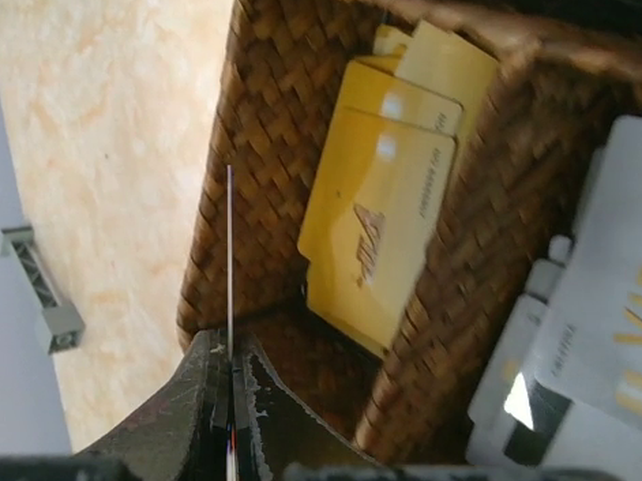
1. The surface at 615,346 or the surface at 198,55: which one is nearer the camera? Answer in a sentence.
The surface at 615,346 and the surface at 198,55 differ in depth, and the closer of them is the surface at 615,346.
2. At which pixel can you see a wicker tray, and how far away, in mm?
266,135, 226 mm
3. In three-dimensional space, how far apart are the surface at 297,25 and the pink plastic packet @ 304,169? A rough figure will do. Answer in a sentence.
I'd need a view that shows the pink plastic packet, and this one doesn't.
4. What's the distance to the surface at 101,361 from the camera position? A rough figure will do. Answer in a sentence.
From the lens, the surface at 101,361 is about 487 mm away.
